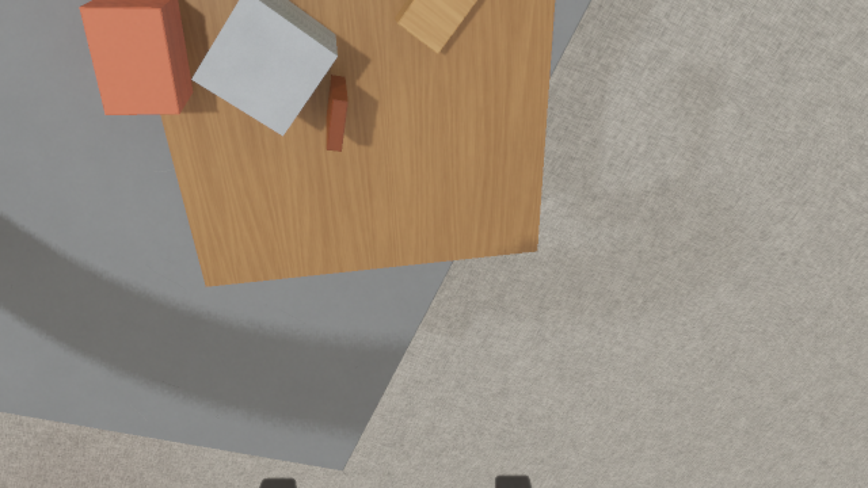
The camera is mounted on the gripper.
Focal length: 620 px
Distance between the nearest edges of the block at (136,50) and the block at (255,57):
1.3 cm
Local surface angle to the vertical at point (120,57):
90°
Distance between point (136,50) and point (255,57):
6.6 cm
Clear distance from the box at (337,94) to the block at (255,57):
1.2 cm
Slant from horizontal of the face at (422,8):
0°
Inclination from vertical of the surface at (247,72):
90°
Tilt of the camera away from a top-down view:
32°
